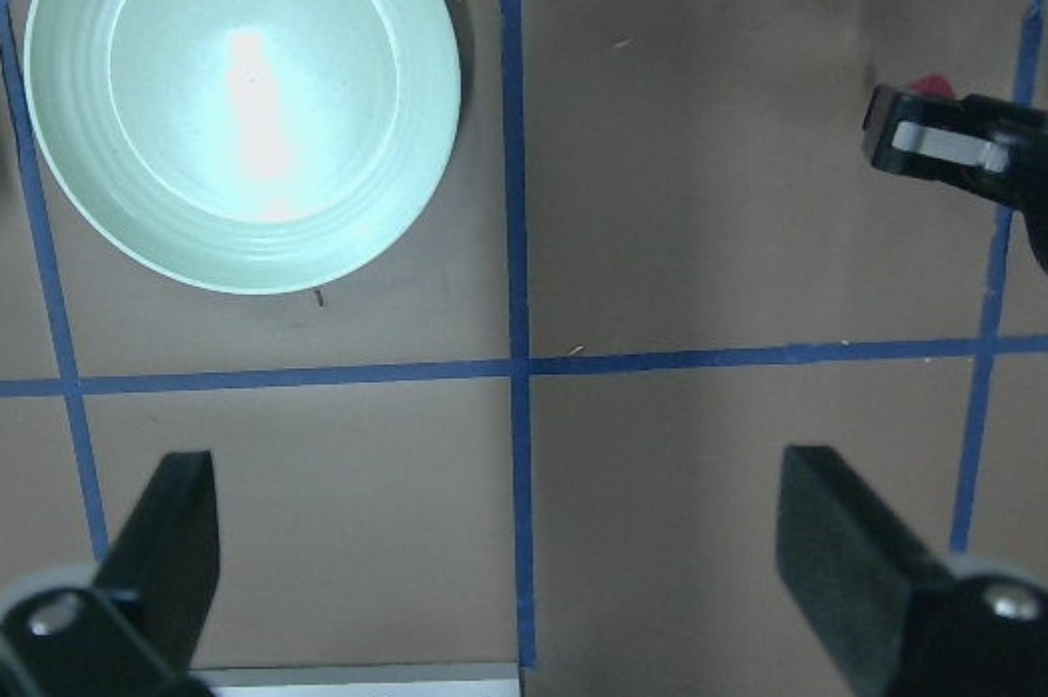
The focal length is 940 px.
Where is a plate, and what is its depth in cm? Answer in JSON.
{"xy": [245, 77], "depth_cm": 43.9}
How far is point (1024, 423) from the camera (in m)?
0.492
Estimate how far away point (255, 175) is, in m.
0.452
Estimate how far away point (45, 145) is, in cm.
43.1
